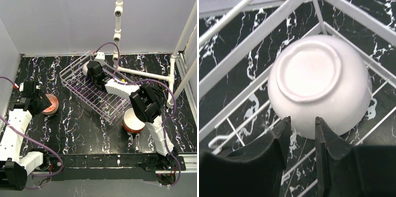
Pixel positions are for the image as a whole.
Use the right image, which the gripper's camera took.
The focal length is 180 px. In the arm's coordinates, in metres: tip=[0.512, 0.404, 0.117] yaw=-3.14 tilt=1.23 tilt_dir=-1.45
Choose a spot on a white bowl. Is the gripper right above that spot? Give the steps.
White bowl: pixel (317, 82)
Where the gripper would land: (305, 123)
Error right in the picture ~ 0.016 m
Error up in the picture ~ 0.031 m
Picture right, in the arm's axes = (cos(yaw), sin(yaw)) = (cos(-3.14), sin(-3.14)) = (-1.000, -0.002)
Picture up, in the arm's axes = (-sin(yaw), cos(yaw)) = (0.002, -1.000)
Move = error right * picture right + error up * picture up = 0.016 * (-1.000, -0.002) + 0.031 * (0.002, -1.000) = (-0.016, -0.031) m
Goal = tip + move = (0.512, 0.404) + (-0.016, -0.031) = (0.496, 0.373) m
Length of the move = sqrt((-0.016)**2 + (-0.031)**2) = 0.035 m
Lined up (within 0.02 m)? 0.035 >= 0.02, so no
